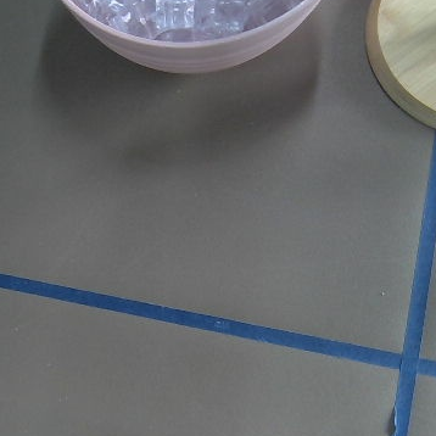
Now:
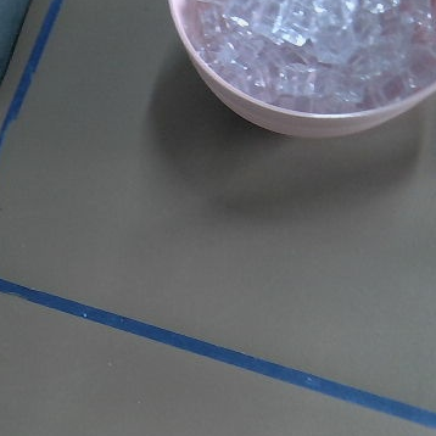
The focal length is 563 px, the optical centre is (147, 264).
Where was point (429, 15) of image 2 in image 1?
out of view
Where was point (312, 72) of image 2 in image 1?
[189, 2]
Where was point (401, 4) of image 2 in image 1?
out of view
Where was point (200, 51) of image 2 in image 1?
out of view
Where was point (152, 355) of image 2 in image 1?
[59, 314]
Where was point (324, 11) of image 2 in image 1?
out of view
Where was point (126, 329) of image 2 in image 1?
[31, 291]
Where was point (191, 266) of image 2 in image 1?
[93, 220]
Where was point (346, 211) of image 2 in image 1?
[246, 148]
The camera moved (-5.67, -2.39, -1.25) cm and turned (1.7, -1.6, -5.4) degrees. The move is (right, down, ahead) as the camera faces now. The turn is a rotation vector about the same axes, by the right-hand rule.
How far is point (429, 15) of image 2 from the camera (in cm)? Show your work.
Match in image 1: out of view, so can't triangulate
Depth ≈ 37.5 cm
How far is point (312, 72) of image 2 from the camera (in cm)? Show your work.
Match in image 1: (189, 2)
Lens distortion: small
Without the rotation = (189, 2) rotated by (-1.7, 1.6, 5.4) degrees = (228, 27)
Disparity in x = 228 − 312 = -84 px
Pixels from centre = 228 − 147 = 81 px
Depth = (focal length × move right − pixels from centre × move ahead) ÷ disparity = (563 × (-5.67) − 81 × (-1.25)) ÷ (-84) = (-3192.21 − (-101.25)) ÷ (-84) = -3090.96 ÷ (-84) = 36.8 cm
